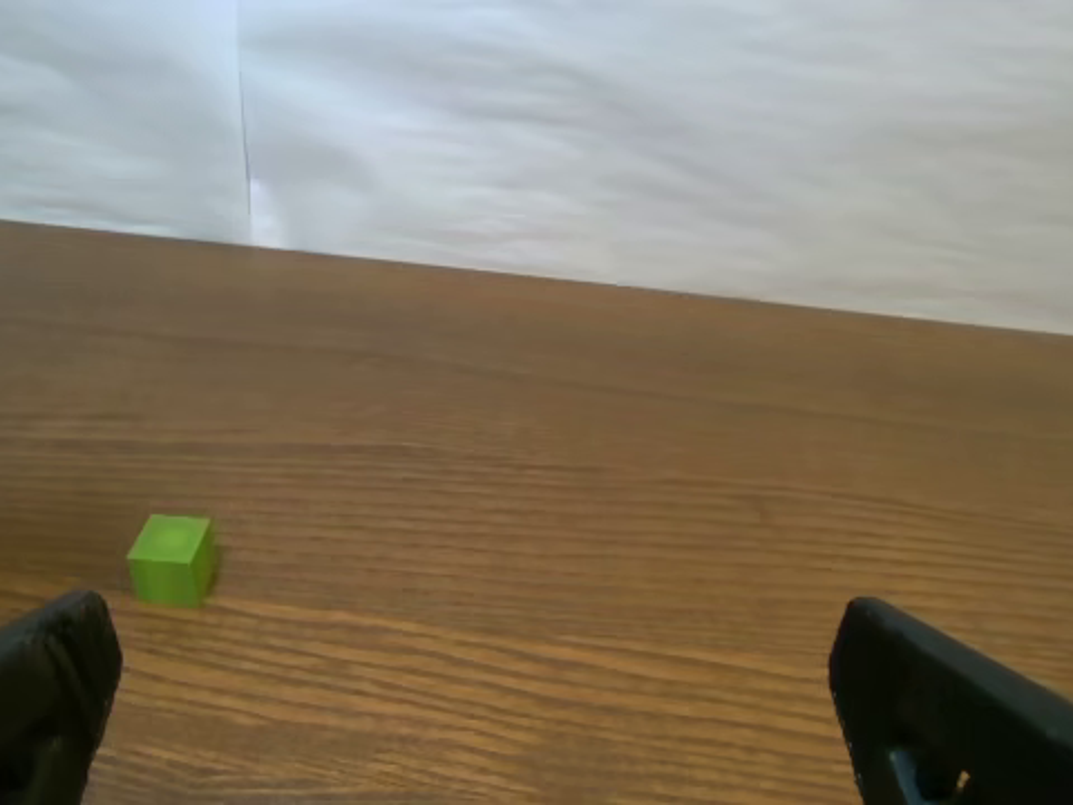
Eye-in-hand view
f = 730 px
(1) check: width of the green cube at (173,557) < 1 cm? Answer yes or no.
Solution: No
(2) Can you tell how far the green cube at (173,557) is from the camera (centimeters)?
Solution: 30.0 cm
